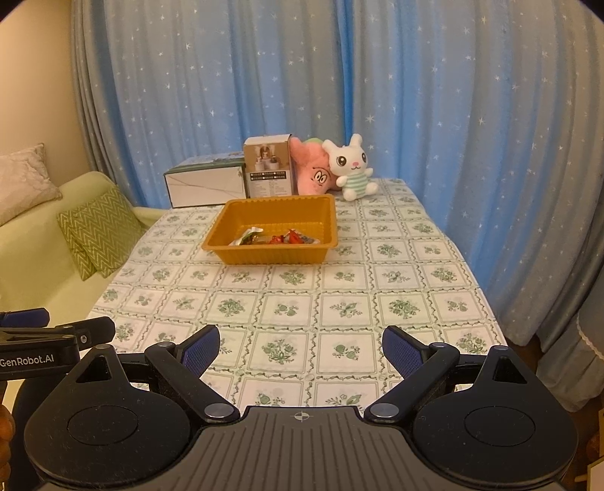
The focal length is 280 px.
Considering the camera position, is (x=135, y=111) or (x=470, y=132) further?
(x=135, y=111)

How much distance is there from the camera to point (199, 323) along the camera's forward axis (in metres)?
0.47

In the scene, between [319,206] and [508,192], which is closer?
[319,206]

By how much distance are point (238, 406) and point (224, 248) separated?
309 mm

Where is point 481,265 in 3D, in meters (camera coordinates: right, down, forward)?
(0.804, 0.018, 1.073)

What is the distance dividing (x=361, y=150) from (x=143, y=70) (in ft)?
3.87

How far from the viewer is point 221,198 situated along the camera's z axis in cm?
84.8

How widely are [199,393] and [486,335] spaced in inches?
18.50

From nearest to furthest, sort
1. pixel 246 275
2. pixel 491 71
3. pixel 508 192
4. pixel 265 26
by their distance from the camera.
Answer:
pixel 246 275 < pixel 491 71 < pixel 265 26 < pixel 508 192

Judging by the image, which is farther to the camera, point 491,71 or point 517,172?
point 517,172

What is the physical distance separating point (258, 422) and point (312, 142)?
2.805ft

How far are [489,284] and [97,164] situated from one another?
2.34 m

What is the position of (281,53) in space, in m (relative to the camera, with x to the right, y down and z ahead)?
(-0.072, -0.769, 0.840)

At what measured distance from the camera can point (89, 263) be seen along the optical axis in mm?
1150

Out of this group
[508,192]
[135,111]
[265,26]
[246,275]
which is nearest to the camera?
[246,275]

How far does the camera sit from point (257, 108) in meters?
1.02

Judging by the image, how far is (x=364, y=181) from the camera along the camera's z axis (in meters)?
0.79

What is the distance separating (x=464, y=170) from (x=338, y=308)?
2.626 ft

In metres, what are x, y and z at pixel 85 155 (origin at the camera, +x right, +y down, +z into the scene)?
(-1.409, -0.688, 1.345)

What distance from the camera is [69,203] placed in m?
1.08

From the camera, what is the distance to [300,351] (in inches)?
16.10

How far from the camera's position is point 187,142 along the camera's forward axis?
1.18 m

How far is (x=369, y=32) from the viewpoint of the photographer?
0.67 m
